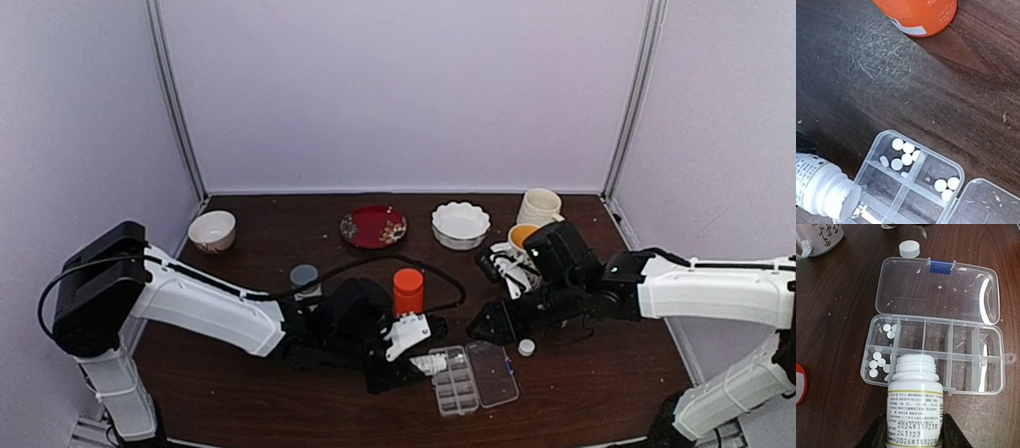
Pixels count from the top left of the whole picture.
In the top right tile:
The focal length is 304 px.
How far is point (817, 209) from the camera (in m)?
0.166
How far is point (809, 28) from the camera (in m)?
0.276
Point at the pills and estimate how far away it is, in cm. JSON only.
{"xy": [907, 159], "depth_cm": 20.5}
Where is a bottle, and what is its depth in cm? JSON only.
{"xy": [808, 181], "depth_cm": 16.5}
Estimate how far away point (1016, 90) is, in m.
0.184
